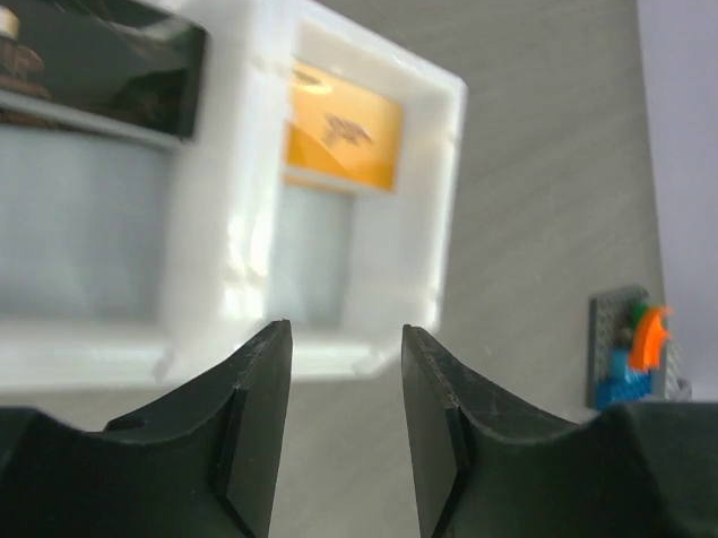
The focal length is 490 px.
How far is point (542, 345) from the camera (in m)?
0.485
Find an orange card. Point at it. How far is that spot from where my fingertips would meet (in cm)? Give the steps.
Where the fingertips would meet: pixel (342, 328), depth ≈ 14.9 cm
Orange card: pixel (343, 126), depth ≈ 27.0 cm
Forward = object depth − fingertip depth = 27.0 − 14.9 = 12.1 cm
Right of the fingertips ≈ -0.2 cm
Down from the fingertips ≈ -9.7 cm
Total distance = √(forward² + right² + down²) = √(12.1² + (-0.2)² + (-9.7)²) = 15.5 cm
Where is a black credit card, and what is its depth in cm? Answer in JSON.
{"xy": [77, 64], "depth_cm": 19.6}
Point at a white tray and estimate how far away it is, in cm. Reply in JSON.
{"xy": [224, 222], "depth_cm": 19.9}
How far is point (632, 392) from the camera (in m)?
0.556
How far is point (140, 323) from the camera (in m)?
0.244
